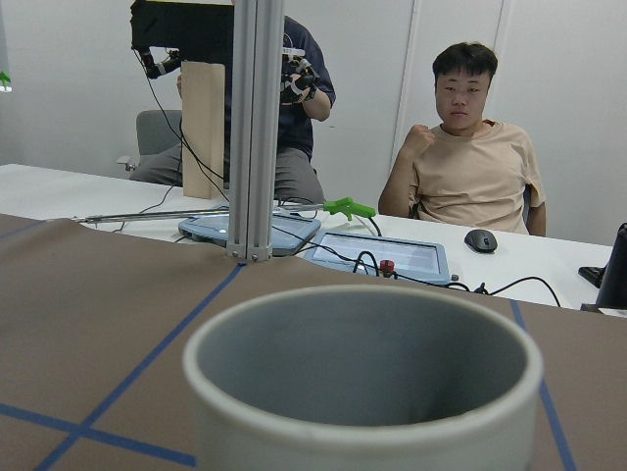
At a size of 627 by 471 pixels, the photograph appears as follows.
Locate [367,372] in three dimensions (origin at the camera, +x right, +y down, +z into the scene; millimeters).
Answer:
(17, 44, 146)

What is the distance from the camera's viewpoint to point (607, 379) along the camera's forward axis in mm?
490

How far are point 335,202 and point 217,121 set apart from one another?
0.463m

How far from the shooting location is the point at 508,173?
150.8 cm

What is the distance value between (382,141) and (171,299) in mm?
2028

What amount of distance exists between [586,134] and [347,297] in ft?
8.319

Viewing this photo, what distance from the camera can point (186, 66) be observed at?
1.271m

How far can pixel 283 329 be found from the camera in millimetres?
138

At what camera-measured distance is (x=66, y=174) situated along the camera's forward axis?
153.5 centimetres

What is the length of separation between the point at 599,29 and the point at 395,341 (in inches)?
100.82

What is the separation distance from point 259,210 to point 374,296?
546 mm

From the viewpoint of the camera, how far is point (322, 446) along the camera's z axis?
3.15 inches

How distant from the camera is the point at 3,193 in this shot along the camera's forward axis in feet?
4.142

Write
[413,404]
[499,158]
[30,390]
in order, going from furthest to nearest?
[499,158], [30,390], [413,404]

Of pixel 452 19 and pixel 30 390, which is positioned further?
pixel 452 19

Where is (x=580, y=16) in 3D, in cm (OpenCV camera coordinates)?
(124.5, -102.0, 211.1)

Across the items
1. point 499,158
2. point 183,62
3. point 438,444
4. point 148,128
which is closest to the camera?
point 438,444

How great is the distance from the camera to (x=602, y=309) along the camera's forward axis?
732 millimetres

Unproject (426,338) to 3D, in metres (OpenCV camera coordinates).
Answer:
(0.034, 0.032, 0.138)

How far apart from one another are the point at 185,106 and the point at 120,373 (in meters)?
1.022

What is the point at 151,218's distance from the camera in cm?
111.7

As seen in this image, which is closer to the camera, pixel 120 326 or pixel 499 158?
pixel 120 326

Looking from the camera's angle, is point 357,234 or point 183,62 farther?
point 183,62
